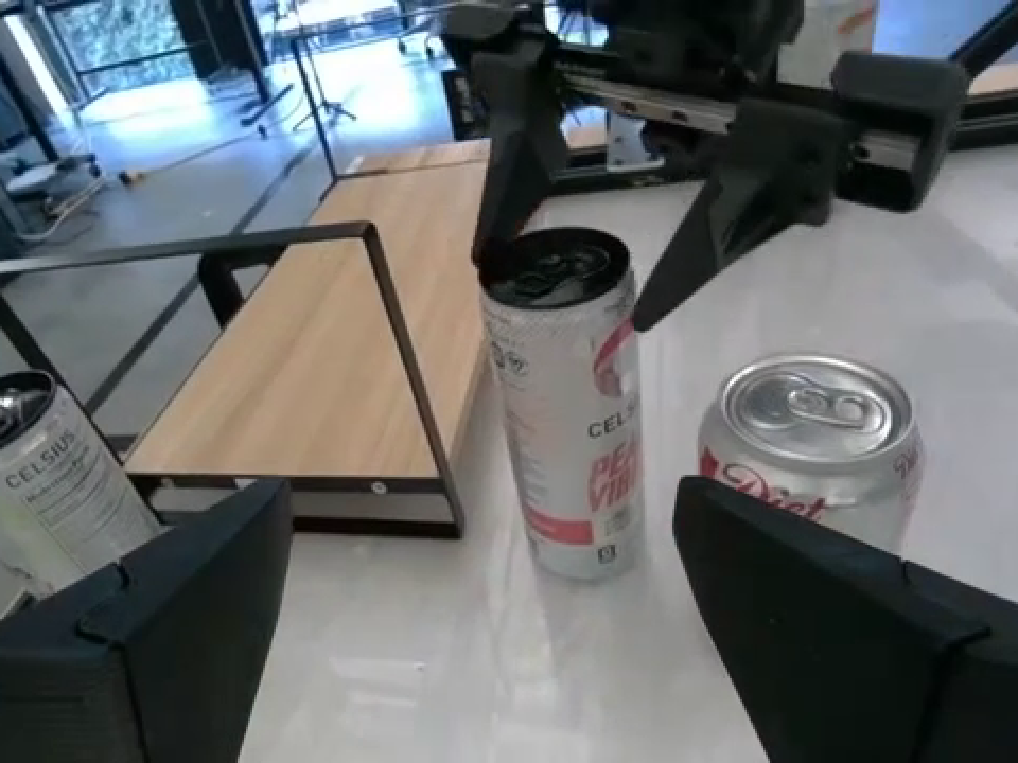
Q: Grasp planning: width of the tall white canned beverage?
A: Approximately 5.3 cm
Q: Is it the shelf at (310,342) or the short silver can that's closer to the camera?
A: The short silver can
